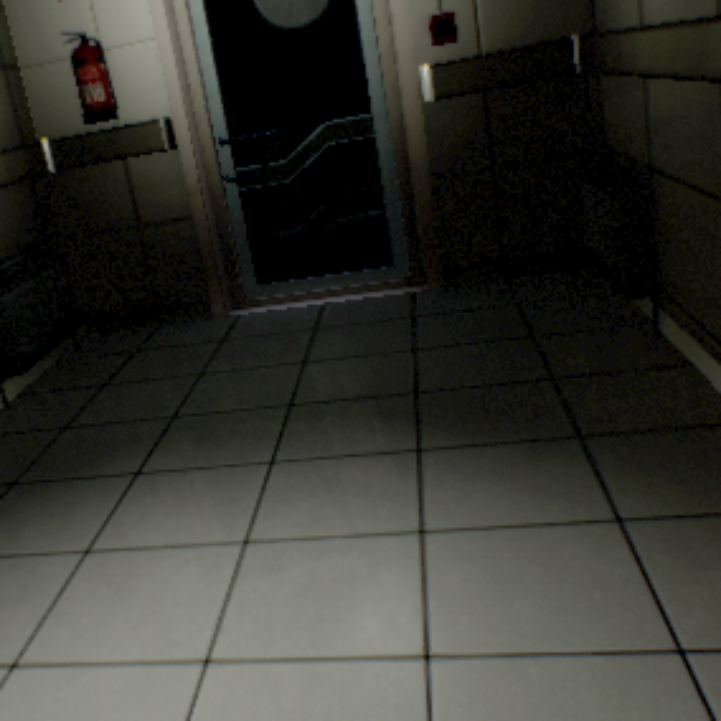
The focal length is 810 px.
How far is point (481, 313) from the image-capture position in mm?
4094

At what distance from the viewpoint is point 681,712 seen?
166cm

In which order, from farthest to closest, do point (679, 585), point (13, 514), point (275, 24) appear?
point (275, 24), point (13, 514), point (679, 585)

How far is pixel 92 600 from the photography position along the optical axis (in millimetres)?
2169

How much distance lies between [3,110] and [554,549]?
3.56 m

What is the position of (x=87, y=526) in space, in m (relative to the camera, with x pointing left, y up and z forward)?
(0.90, -0.54, 2.55)

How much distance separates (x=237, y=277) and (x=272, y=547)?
2724 millimetres

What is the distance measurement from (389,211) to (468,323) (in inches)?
40.0

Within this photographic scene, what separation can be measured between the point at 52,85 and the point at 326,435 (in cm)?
279

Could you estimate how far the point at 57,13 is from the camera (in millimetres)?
4191

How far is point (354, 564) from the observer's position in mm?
2207

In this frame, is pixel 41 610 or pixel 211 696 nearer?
pixel 211 696

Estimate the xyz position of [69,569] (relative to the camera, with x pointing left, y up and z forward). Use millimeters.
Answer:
(868, -616, 2324)

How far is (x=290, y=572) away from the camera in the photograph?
220 cm

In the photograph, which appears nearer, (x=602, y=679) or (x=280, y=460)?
(x=602, y=679)

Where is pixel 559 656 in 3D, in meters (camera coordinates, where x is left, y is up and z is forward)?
(-0.39, -0.61, 1.82)

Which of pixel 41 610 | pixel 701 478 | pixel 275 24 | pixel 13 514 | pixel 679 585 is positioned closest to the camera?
pixel 679 585

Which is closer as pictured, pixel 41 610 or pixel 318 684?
pixel 318 684

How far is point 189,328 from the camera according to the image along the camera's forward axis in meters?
4.60

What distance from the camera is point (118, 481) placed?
9.32 feet

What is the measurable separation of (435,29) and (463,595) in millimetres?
3073

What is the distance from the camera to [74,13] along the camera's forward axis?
419 cm

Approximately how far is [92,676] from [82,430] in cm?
163
